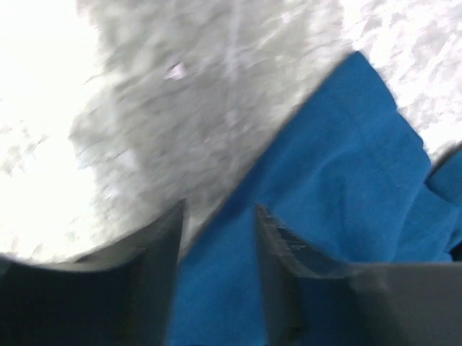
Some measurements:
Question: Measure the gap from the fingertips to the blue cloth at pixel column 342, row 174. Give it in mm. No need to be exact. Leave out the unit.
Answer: 82

